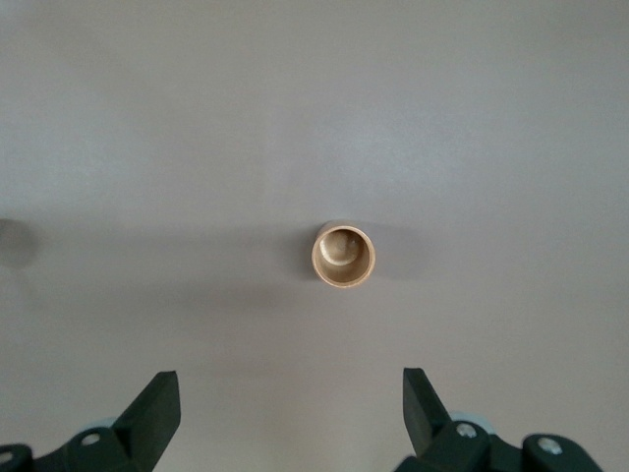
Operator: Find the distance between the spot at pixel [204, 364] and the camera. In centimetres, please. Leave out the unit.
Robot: 64.9
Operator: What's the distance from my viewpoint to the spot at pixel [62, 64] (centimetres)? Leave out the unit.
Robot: 59.0
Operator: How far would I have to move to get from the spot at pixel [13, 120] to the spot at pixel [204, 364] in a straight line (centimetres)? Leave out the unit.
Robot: 50.2
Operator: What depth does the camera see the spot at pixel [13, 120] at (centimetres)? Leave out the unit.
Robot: 60.3
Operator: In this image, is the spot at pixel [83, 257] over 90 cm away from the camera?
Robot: Nope
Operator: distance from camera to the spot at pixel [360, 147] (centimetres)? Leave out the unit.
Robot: 59.5
